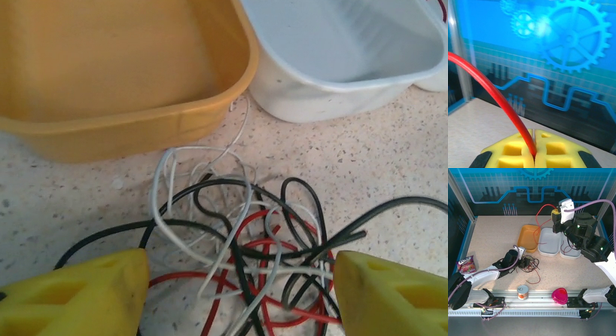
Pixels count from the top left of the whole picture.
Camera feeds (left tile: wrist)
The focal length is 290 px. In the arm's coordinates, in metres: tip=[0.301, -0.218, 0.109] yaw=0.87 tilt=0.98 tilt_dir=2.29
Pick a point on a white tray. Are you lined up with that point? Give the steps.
White tray: pixel (341, 46)
Spot straight below the gripper: (205, 289)
Gap right in the picture ≈ 0.124 m
Gap up in the picture ≈ 0.228 m
Picture right, in the arm's axes = (cos(yaw), sin(yaw)) = (cos(0.87), sin(0.87)) = (0.645, 0.764)
Picture up, in the arm's axes = (-sin(yaw), cos(yaw)) = (-0.764, 0.645)
Move = gap right · picture right + gap up · picture up = 0.124 · (0.645, 0.764) + 0.228 · (-0.764, 0.645) = (-0.094, 0.242) m
Goal = tip + move = (0.301, -0.218) + (-0.094, 0.242) = (0.207, 0.024) m
Length of the move = √((-0.094)² + 0.242²) = 0.260 m
Lined up (within 0.02 m)? 0.260 ≥ 0.02, so no
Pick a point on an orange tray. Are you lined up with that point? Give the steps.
Orange tray: pixel (108, 53)
Spot straight below the gripper: (205, 289)
Gap right in the picture ≈ -0.088 m
Gap up in the picture ≈ 0.170 m
Picture right, in the arm's axes = (cos(yaw), sin(yaw)) = (cos(0.87), sin(0.87)) = (0.645, 0.764)
Picture up, in the arm's axes = (-sin(yaw), cos(yaw)) = (-0.764, 0.645)
Move = gap right · picture right + gap up · picture up = -0.088 · (0.645, 0.764) + 0.170 · (-0.764, 0.645) = (-0.187, 0.042) m
Goal = tip + move = (0.301, -0.218) + (-0.187, 0.042) = (0.114, -0.176) m
Length of the move = √((-0.187)² + 0.042²) = 0.192 m
Lined up (within 0.02 m)? 0.192 ≥ 0.02, so no
